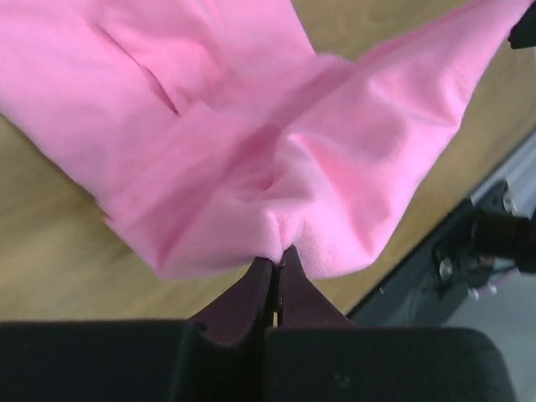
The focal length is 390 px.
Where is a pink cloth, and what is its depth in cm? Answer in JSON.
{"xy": [170, 79], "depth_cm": 26.0}
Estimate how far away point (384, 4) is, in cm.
38.5
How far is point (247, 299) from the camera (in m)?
0.090
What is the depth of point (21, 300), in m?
0.224
